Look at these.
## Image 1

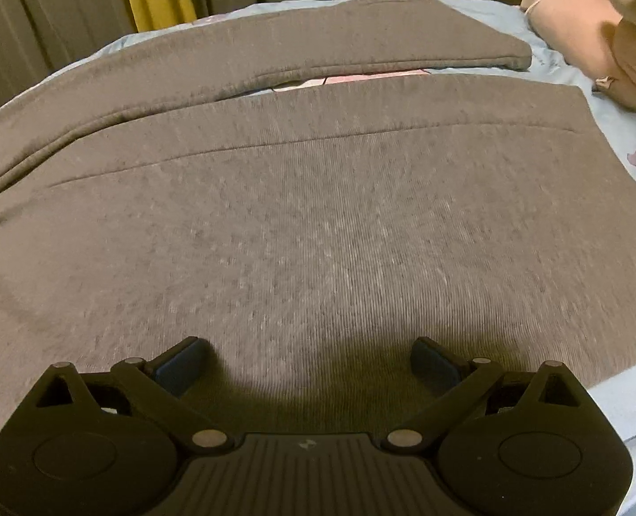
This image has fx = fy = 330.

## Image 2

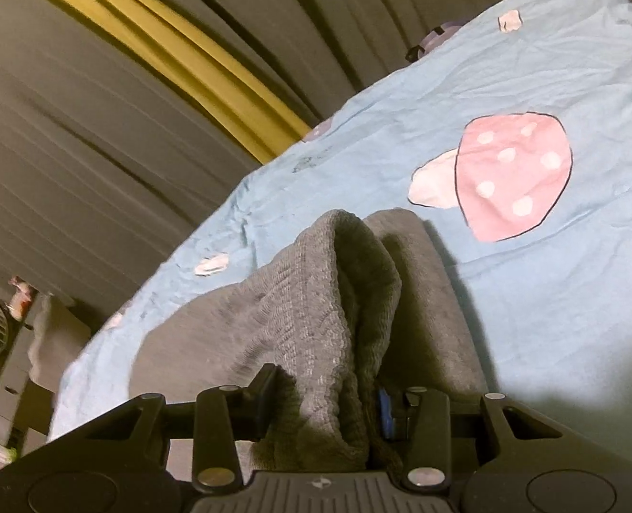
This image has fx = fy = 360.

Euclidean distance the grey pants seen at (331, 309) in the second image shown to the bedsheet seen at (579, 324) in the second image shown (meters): 0.130
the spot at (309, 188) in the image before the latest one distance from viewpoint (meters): 0.181
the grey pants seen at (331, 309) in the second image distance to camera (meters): 0.130
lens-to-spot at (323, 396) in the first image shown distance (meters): 0.127
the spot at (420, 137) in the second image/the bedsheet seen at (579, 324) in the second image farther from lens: spot at (420, 137) in the second image
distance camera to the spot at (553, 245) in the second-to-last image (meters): 0.159
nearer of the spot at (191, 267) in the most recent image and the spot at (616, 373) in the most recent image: spot at (616, 373) in the most recent image
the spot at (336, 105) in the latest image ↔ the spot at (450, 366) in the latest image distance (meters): 1.142
